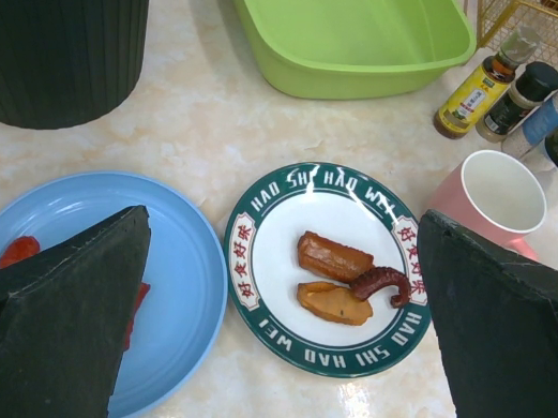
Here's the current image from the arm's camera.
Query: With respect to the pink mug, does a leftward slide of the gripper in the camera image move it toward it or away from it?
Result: away from it
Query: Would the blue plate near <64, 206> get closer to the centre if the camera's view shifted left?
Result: yes
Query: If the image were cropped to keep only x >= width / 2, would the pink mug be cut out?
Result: no
